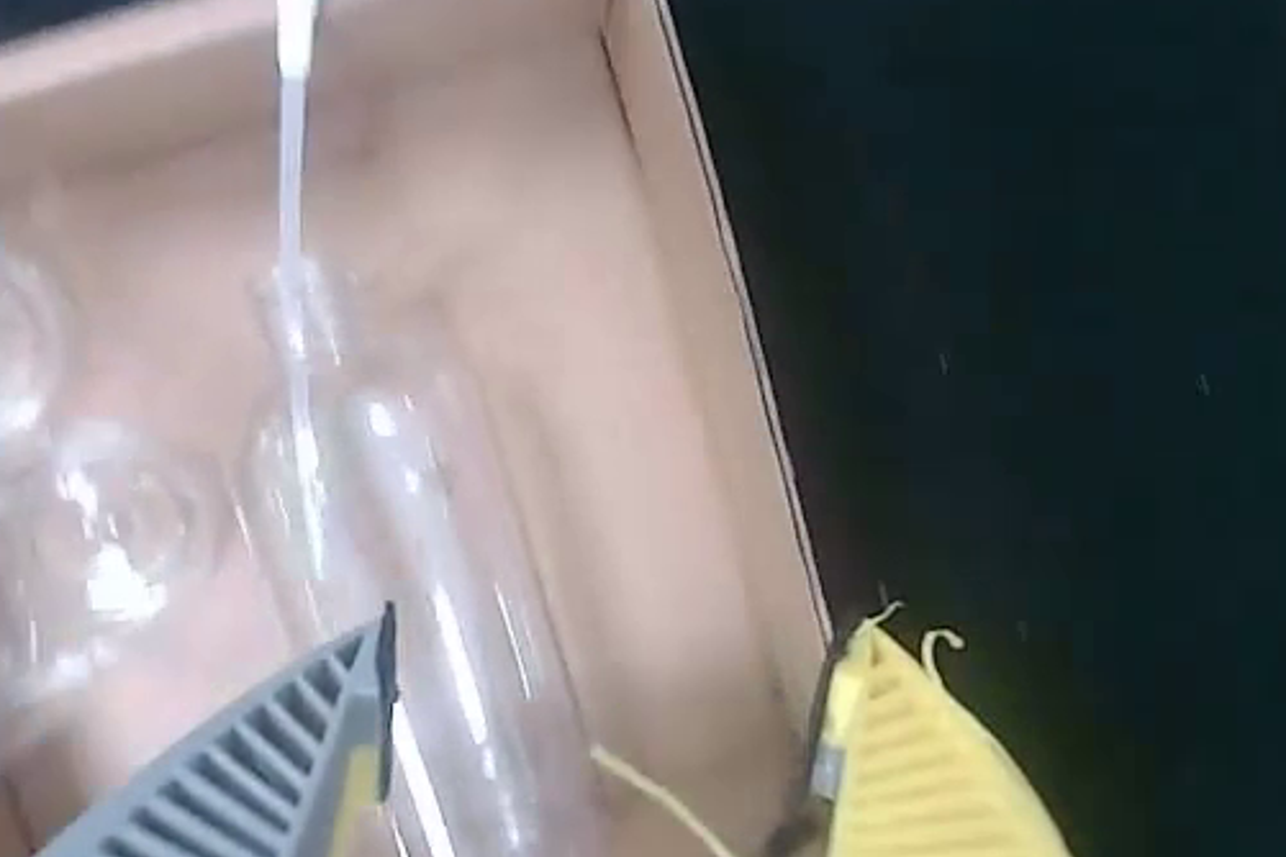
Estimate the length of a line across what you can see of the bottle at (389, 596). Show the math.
Real span ≈ 4.8 cm
Opposite edges: (292, 629), (526, 552)
Apparent span = √((526 − 292)² + (629 − 552)²) = 246 px
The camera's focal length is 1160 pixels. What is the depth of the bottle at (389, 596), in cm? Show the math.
Depth = focal length × real span / apparent span = 1160 × 4.8 / 246 = 22.6 cm
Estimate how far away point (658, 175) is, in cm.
19.1
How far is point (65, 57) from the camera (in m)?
0.158
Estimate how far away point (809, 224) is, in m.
0.215
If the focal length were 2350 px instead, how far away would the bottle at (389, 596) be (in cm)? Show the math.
Depth = focal length × real span / apparent span = 2350 × 4.8 / 246 = 45.9 cm
